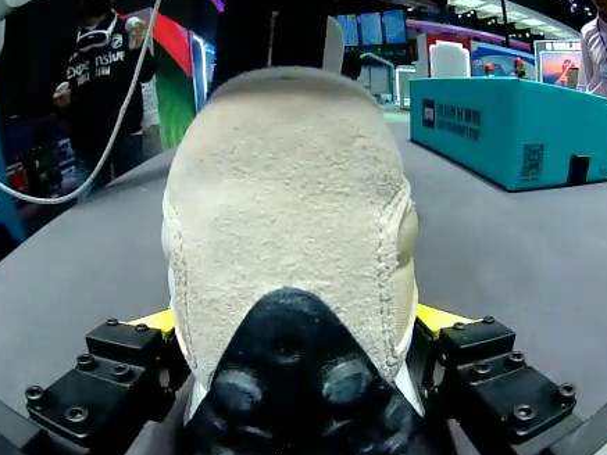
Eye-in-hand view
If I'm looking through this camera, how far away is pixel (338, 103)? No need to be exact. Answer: 8 cm.
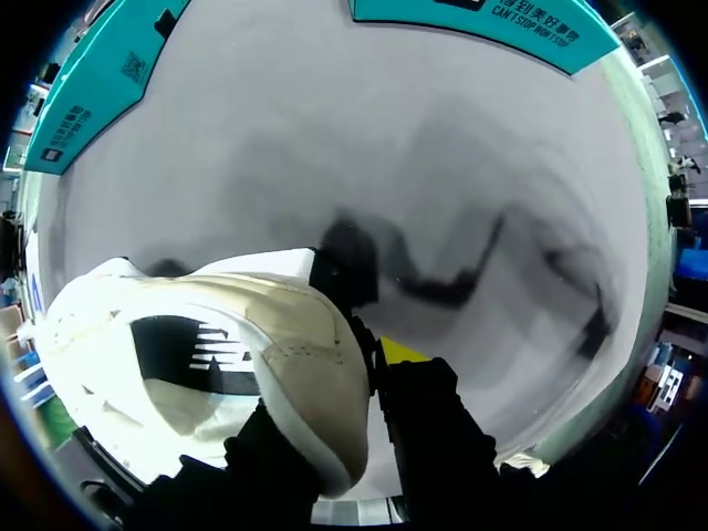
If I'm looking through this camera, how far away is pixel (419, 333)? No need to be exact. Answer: 18 cm.
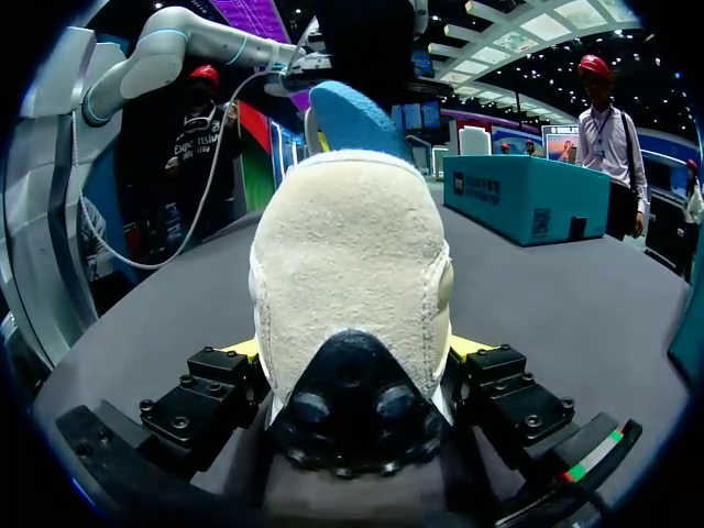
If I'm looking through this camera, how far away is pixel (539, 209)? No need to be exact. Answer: 27 cm.
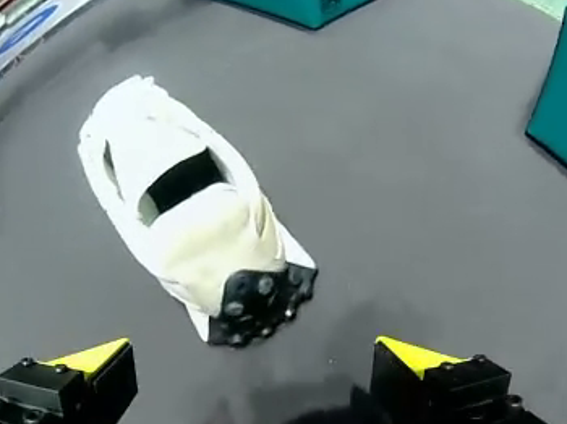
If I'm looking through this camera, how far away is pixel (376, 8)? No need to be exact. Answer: 42 cm.
